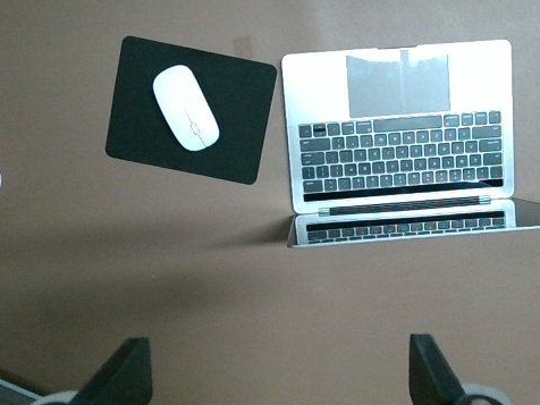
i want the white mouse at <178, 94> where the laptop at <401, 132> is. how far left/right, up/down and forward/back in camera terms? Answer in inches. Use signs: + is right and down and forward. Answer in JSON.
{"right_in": 11.3, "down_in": 1.8, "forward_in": 1.1}
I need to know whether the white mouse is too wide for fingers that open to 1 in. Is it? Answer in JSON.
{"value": true}
